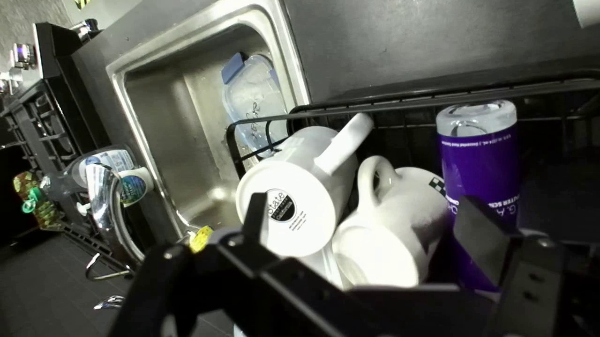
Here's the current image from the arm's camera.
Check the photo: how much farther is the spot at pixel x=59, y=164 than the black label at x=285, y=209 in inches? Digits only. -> 26.8
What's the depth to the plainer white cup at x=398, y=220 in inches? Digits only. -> 10.2
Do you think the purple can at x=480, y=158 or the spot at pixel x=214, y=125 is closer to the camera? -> purple can at x=480, y=158
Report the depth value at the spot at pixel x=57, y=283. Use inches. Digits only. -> 40.3
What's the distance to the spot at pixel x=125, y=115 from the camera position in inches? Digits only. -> 30.4
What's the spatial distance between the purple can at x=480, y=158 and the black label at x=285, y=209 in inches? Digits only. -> 6.0
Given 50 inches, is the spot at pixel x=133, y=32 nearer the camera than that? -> yes
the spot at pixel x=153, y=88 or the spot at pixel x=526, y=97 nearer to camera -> spot at pixel x=526, y=97
